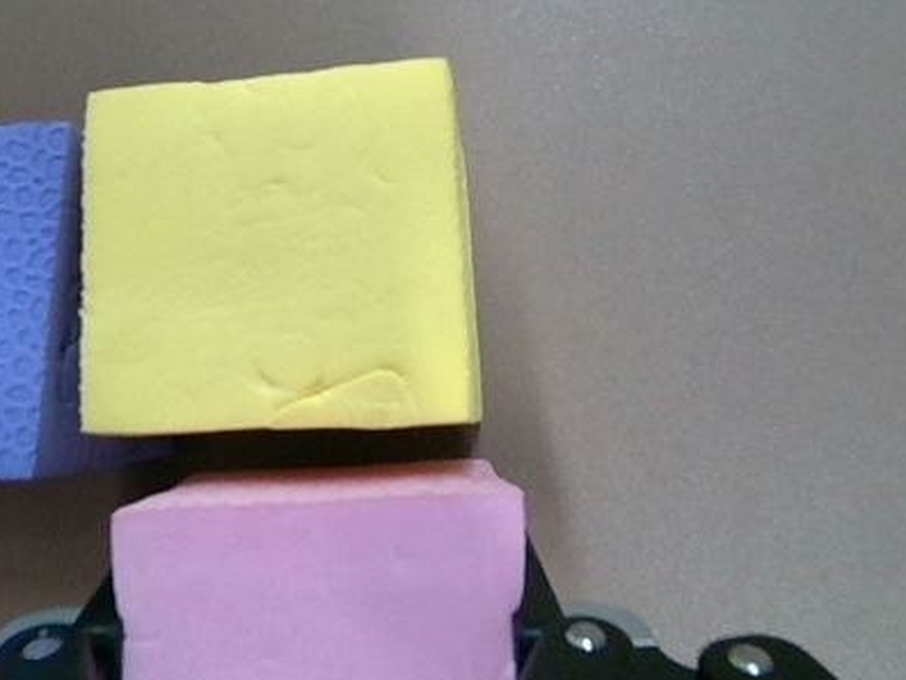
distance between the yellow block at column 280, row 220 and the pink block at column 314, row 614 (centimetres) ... 6.0
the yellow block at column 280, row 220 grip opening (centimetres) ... 6.4
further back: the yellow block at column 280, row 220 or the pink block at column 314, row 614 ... yellow block
